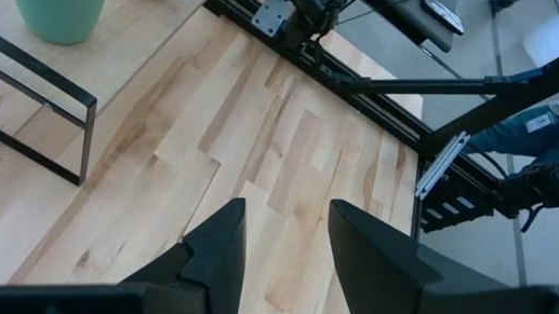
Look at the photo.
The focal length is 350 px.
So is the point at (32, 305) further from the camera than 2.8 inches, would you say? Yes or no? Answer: no
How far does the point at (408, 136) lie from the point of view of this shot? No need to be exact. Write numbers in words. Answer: thirty inches
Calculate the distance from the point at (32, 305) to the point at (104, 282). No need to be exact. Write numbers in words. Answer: sixteen inches
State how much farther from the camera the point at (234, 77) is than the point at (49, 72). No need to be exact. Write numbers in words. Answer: thirteen inches
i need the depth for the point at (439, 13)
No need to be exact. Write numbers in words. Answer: thirty-six inches
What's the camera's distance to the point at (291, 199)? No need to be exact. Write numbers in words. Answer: twenty-two inches
